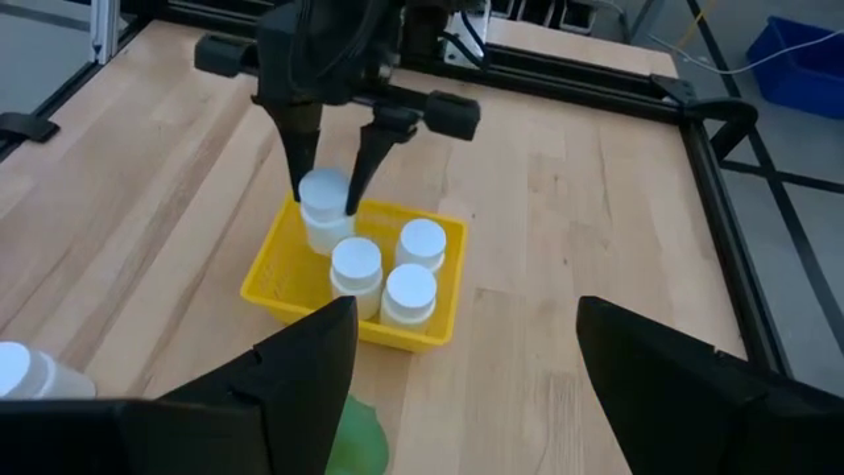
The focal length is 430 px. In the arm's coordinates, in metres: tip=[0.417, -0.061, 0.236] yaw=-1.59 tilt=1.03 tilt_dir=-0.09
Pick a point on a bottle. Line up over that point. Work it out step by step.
Bottle: pixel (356, 275)
Going straight down, the gripper lands: below the picture
Error right in the picture ≈ -0.039 m
Error up in the picture ≈ 0.114 m
Picture right, in the arm's axes = (cos(yaw), sin(yaw)) = (cos(-1.59), sin(-1.59)) = (-0.019, -1.000)
Picture up, in the arm's axes = (-sin(yaw), cos(yaw)) = (1.000, -0.019)
Move = error right × picture right + error up × picture up = -0.039 × (-0.019, -1.000) + 0.114 × (1.000, -0.019) = (0.115, 0.037) m
Goal = tip + move = (0.417, -0.061) + (0.115, 0.037) = (0.532, -0.024) m
Length of the move = √(0.115² + 0.037²) = 0.121 m
Lined up to begin with (within 0.02 m)? 0.121 ≥ 0.02, so no
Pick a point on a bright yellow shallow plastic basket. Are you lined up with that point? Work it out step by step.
Bright yellow shallow plastic basket: pixel (285, 284)
Going straight down, the gripper lands: below the picture
Error right in the picture ≈ -0.102 m
Error up in the picture ≈ 0.140 m
Picture right, in the arm's axes = (cos(yaw), sin(yaw)) = (cos(-1.59), sin(-1.59)) = (-0.019, -1.000)
Picture up, in the arm's axes = (-sin(yaw), cos(yaw)) = (1.000, -0.019)
Move = error right × picture right + error up × picture up = -0.102 × (-0.019, -1.000) + 0.140 × (1.000, -0.019) = (0.142, 0.099) m
Goal = tip + move = (0.417, -0.061) + (0.142, 0.099) = (0.559, 0.038) m
Length of the move = √(0.142² + 0.099²) = 0.173 m
Lined up (within 0.02 m)? 0.173 ≥ 0.02, so no
